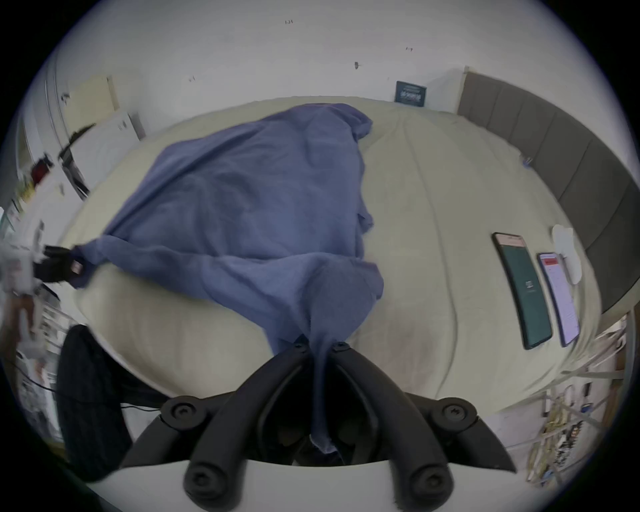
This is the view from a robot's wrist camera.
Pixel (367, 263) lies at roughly 0.16 m from the camera.
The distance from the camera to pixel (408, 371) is 0.12 m.
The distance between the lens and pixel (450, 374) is 0.11 m.
